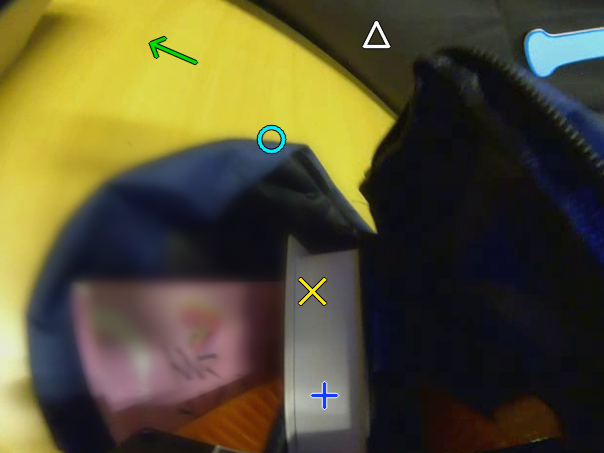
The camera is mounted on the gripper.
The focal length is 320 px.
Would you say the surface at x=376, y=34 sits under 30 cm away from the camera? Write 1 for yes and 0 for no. 0
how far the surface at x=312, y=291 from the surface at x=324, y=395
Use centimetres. 4.4 cm.
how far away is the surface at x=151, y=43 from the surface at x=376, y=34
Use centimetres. 32.1 cm.
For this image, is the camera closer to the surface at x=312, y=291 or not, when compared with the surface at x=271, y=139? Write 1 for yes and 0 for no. 1
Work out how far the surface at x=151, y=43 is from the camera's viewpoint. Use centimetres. 22.1 cm.
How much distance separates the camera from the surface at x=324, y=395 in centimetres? 8.7 cm.
